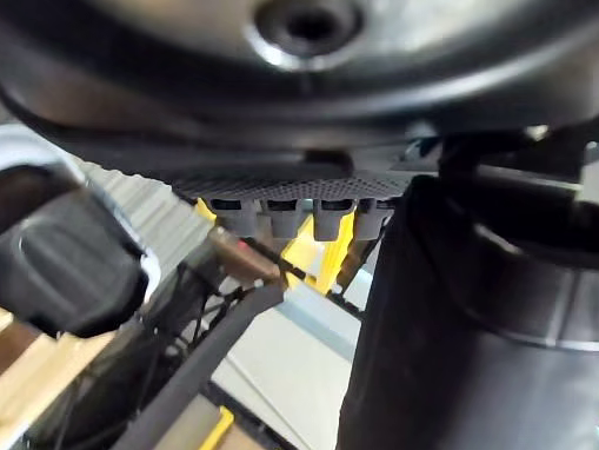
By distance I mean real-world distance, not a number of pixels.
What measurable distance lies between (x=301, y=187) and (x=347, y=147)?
0.024 m

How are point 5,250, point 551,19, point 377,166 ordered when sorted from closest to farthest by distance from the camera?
1. point 551,19
2. point 377,166
3. point 5,250

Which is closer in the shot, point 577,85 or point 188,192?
point 577,85

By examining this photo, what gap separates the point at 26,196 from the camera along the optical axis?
1.171ft

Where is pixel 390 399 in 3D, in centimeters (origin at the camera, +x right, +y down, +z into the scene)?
(1.6, 3.1, 5.9)

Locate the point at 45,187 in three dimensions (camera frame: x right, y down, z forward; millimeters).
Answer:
(-259, -37, 374)

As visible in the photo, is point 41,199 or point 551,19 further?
point 41,199

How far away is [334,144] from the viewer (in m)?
0.055

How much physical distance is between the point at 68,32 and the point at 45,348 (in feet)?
1.946

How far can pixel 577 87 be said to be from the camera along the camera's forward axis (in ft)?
0.150

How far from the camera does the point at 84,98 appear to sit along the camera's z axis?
5.1 cm

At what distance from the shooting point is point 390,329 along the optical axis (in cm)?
6.0

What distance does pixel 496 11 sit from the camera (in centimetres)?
4.1

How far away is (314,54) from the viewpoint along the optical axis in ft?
0.153

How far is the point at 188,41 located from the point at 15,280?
443 mm

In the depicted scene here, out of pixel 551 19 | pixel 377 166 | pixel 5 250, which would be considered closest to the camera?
pixel 551 19

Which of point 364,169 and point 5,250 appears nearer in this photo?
point 364,169

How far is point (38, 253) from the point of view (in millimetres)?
389

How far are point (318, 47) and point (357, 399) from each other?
0.203 feet

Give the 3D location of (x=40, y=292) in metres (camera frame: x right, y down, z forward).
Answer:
(-0.299, 0.079, 0.409)

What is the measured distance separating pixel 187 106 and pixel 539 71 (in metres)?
0.044

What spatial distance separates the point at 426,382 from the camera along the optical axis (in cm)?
5.2

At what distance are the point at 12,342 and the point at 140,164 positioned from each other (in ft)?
1.726
